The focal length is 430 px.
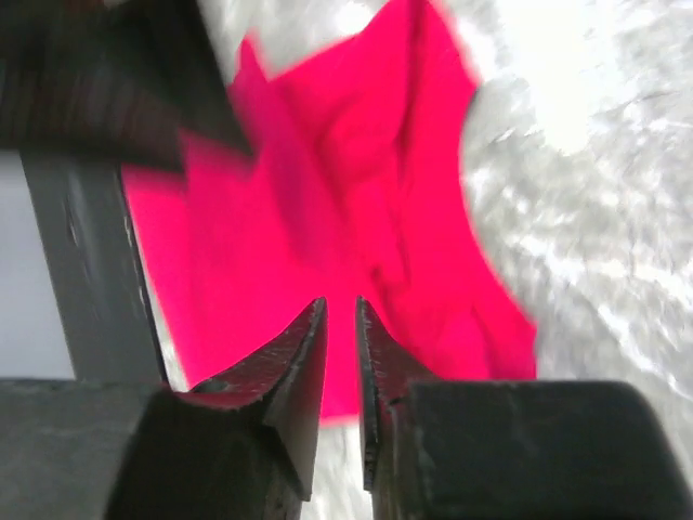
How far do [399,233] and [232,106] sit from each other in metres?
0.13

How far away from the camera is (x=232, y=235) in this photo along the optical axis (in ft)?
0.99

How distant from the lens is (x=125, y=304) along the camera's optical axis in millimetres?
384

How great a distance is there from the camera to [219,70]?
6.67 inches

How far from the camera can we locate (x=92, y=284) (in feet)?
1.30

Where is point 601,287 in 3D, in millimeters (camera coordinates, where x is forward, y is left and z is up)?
(230, -134, -16)

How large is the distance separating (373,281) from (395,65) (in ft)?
0.41

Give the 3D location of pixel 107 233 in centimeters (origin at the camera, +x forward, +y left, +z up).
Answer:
(38.1, 22.3, 2.2)

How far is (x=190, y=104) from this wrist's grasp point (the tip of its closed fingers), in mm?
96

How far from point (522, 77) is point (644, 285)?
0.13m

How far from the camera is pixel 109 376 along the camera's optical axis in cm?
40.3

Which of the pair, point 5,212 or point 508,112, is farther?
point 5,212

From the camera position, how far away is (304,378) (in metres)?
0.09

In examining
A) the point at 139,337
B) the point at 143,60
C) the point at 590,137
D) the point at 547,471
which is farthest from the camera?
the point at 139,337

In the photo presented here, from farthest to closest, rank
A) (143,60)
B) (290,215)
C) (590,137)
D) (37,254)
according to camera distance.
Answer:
(37,254) > (290,215) > (590,137) > (143,60)

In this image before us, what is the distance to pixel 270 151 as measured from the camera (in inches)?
10.86

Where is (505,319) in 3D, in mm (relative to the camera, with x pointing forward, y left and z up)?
(244, -86, -35)

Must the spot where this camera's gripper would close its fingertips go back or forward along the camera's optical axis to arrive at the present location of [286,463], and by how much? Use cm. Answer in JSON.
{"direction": "back", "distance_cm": 7.7}

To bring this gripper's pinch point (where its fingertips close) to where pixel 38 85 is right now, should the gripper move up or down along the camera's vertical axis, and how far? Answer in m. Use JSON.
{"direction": "up", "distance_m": 0.065}

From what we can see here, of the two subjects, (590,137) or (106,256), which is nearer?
(590,137)

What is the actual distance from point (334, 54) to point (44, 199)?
333 millimetres

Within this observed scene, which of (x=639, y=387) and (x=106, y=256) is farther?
(x=106, y=256)

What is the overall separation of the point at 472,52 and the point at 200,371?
0.29m

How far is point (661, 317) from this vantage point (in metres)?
0.22

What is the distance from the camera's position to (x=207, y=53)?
16.2 centimetres

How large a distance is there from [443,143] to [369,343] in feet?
0.60

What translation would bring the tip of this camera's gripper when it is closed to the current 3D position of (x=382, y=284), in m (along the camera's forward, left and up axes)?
(0.114, -0.022, 0.002)
